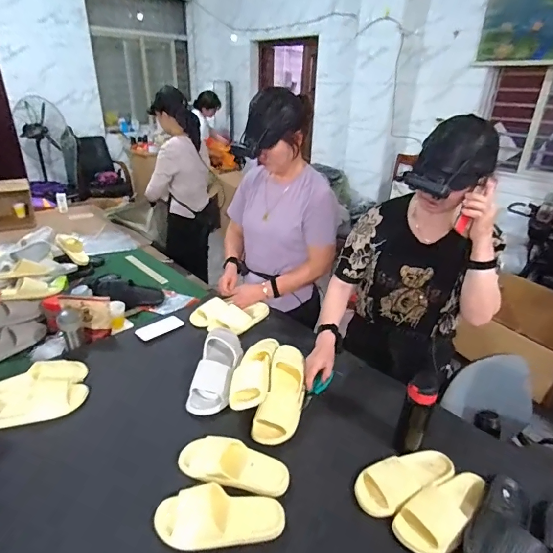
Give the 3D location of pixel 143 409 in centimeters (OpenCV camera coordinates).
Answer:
(-34.9, 34.8, 101.2)

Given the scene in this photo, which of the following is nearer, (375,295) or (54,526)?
(54,526)

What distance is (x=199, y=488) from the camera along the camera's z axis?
77.3 cm

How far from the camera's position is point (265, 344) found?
121.4 cm

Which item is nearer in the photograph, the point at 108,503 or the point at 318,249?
the point at 108,503

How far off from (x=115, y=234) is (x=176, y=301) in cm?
84.0

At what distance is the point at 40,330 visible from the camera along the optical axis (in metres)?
1.509

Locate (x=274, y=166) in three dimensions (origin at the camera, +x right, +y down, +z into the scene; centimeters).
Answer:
(-0.8, -37.0, 129.8)

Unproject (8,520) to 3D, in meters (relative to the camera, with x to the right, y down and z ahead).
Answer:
(-0.558, 0.507, 0.800)

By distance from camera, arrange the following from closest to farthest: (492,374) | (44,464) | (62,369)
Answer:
(44,464) < (62,369) < (492,374)

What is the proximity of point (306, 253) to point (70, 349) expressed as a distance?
2.817ft

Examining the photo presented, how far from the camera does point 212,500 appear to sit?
75.8cm

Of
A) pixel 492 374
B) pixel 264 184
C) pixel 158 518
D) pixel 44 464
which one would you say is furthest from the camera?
pixel 264 184

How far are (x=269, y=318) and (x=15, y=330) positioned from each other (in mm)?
956

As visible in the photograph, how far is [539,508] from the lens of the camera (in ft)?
2.571

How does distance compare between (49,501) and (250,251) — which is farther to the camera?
(250,251)

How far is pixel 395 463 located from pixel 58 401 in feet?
2.819

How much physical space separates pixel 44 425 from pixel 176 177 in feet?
4.931

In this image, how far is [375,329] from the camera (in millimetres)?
1201

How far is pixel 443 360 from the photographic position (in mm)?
1183

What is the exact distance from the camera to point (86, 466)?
2.890 ft

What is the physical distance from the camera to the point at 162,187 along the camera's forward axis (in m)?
2.213

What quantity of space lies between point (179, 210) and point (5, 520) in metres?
1.707
